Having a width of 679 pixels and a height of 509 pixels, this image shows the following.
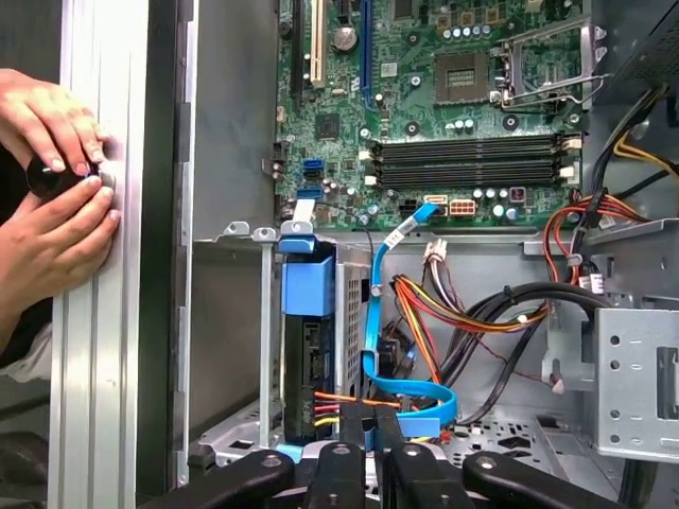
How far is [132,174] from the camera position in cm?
43.2

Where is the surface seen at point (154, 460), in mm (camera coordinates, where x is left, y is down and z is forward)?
(96, 104, 215)

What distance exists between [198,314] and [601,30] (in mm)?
325

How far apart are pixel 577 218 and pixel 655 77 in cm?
9.9

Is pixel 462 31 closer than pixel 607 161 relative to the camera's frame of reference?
No

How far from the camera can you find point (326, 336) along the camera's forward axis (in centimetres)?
21.7

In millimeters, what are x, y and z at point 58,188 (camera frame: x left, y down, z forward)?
(275, -70, 406)

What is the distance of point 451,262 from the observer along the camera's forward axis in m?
0.338

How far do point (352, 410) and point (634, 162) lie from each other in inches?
11.41

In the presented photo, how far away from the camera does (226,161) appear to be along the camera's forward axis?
0.993 ft

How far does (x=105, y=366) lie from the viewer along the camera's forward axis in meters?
0.435

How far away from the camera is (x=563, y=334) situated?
0.267m

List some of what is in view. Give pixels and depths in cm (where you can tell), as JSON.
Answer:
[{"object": "disk", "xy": [310, 366], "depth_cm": 21.5}, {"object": "flat blue cable", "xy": [397, 386]}]

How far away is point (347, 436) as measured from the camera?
12.7 centimetres

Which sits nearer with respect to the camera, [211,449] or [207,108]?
[211,449]

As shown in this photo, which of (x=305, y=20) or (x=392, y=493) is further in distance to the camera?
(x=305, y=20)

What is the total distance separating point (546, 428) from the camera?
0.308 metres

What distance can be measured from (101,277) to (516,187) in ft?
1.344
